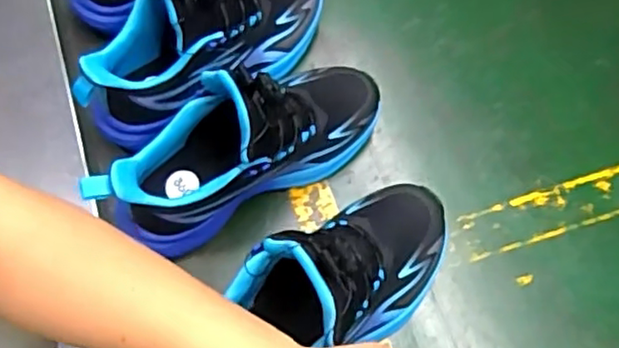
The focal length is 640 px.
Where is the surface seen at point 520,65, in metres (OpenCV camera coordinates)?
(0.191, -0.101, 0.600)

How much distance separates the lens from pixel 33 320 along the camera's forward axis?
304mm

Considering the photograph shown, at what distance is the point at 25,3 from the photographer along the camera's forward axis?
1.946 feet

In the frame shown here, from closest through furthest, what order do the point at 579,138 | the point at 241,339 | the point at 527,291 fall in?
the point at 241,339
the point at 527,291
the point at 579,138

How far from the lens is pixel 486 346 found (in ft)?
1.68

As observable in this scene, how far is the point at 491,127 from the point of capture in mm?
579

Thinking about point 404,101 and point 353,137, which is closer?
point 353,137

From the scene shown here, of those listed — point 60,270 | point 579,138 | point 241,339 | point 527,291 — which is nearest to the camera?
point 60,270

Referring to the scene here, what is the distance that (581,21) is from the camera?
2.043 ft

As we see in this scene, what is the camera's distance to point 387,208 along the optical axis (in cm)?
49.4

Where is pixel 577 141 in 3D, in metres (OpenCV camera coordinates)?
(0.232, -0.030, 0.580)

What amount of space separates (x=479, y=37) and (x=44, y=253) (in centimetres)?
45.7

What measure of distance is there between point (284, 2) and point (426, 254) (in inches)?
9.69

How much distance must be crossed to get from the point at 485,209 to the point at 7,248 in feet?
1.28

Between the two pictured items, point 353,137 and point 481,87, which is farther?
point 481,87

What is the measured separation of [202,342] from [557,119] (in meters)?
0.40

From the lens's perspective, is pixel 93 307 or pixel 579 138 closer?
pixel 93 307

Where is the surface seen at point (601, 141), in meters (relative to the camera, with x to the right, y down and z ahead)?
(0.251, -0.030, 0.581)

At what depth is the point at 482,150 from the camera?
0.57 meters

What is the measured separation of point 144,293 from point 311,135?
0.717 feet

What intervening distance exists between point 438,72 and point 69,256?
1.323 feet

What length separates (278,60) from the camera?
1.846 ft

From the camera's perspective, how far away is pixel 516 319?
0.52 metres
